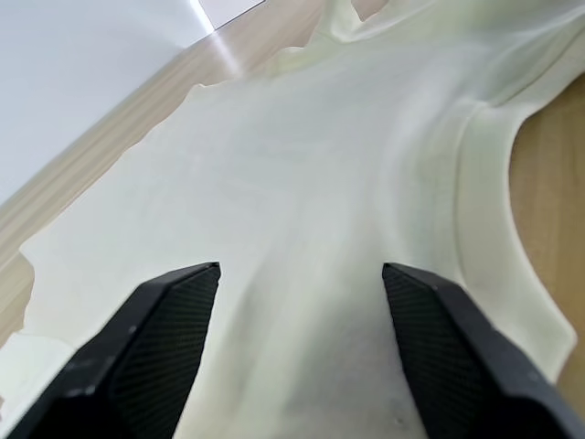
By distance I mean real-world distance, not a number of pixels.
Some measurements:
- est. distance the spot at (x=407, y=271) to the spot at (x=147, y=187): 28.2 centimetres
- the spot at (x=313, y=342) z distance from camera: 12.3 centimetres
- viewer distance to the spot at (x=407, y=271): 8.4 centimetres
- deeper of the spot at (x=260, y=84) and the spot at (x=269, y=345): The spot at (x=260, y=84)
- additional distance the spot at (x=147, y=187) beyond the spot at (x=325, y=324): 16.0 centimetres
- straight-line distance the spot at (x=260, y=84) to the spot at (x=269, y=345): 30.7 centimetres
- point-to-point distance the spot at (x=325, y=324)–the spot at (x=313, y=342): 1.0 centimetres
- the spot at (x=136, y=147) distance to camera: 38.0 centimetres
